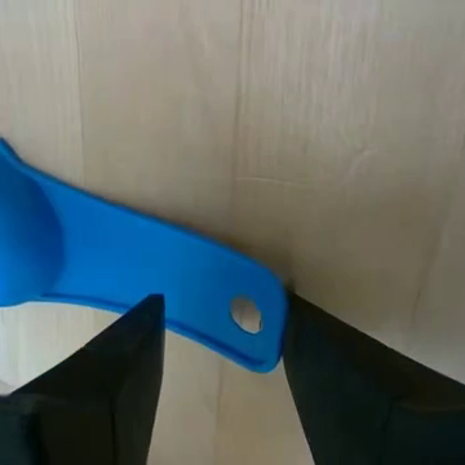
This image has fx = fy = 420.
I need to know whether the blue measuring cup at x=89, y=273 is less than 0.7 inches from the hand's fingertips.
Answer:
no
